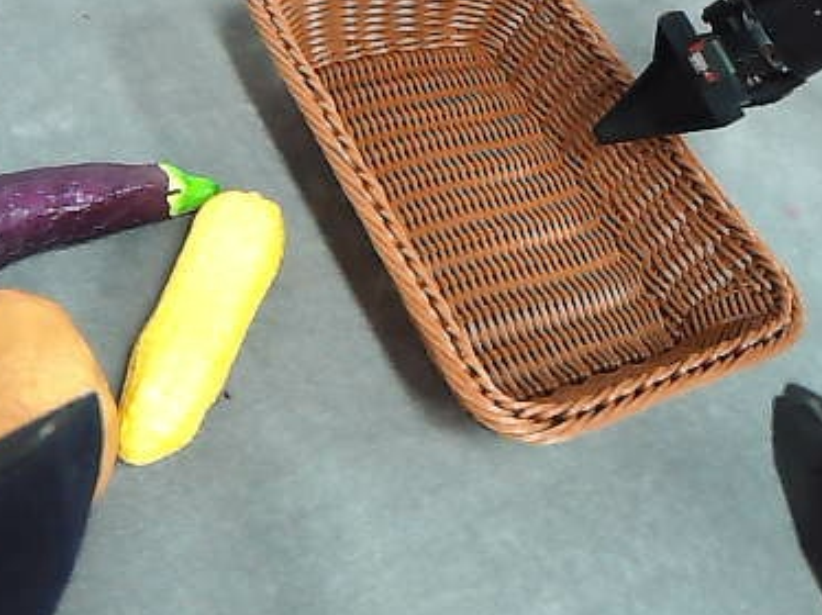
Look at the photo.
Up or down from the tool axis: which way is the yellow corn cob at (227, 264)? down
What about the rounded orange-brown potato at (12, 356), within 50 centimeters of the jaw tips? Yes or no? yes
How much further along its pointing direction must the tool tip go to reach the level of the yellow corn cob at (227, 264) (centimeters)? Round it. about 27 centimeters
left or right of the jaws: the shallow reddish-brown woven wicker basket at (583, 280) right
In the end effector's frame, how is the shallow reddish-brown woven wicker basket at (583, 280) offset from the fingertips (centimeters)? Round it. 7 centimeters to the right, 14 centimeters down, 36 centimeters forward
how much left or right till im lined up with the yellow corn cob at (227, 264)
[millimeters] 90 millimeters to the left
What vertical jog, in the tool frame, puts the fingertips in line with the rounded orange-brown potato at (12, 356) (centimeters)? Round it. 9 centimeters down
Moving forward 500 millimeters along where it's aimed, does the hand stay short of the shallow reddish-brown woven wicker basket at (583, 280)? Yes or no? no
